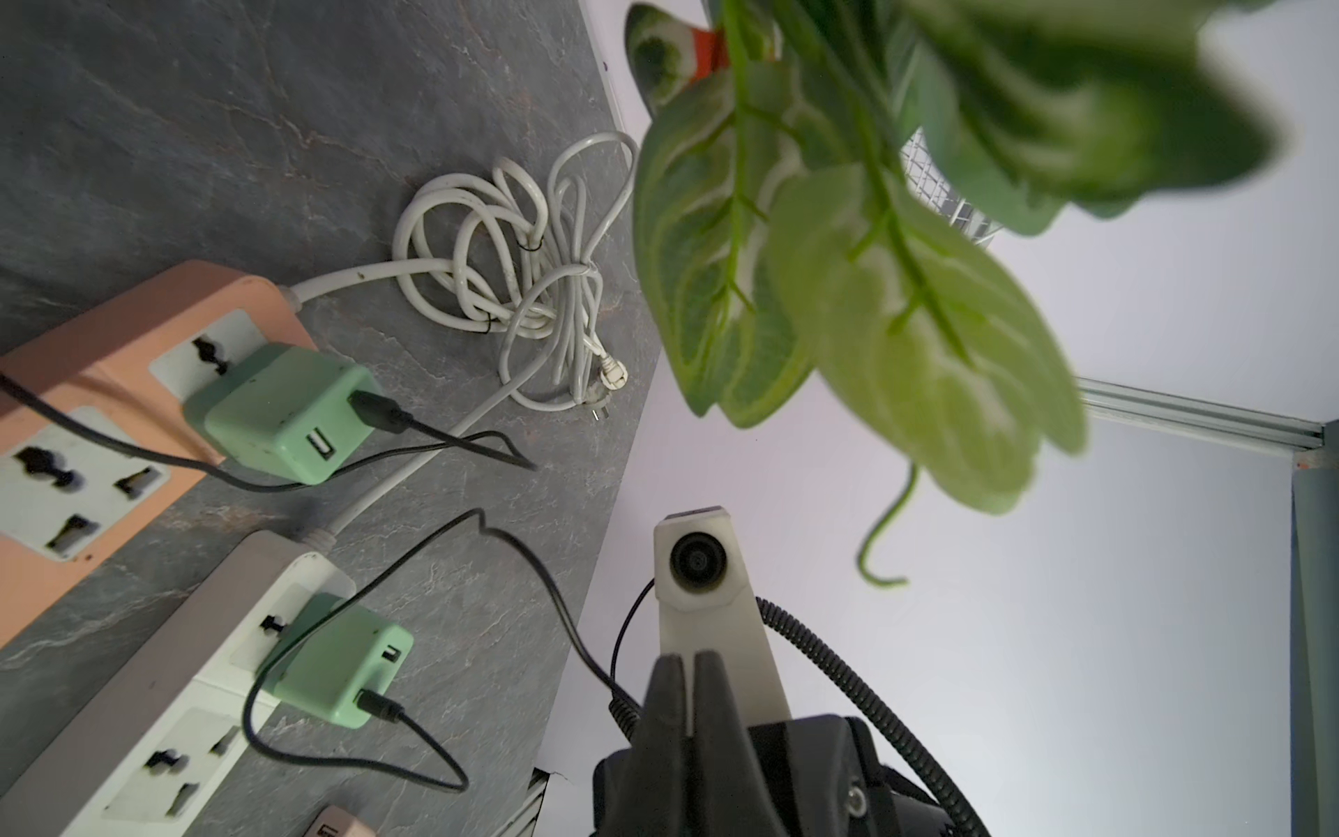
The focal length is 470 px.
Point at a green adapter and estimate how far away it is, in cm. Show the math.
Location: (276, 416)
Edge pixels: (261, 470), (300, 347)
Apparent size = √((300 - 261)² + (470 - 347)²) = 129 px
True size ≈ 4.4 cm
Distance from the camera = focal length · true size / apparent size = 470 · 4.4 / 129 = 16.0 cm
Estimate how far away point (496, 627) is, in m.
0.458
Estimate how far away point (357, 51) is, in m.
0.222
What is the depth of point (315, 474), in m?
0.164
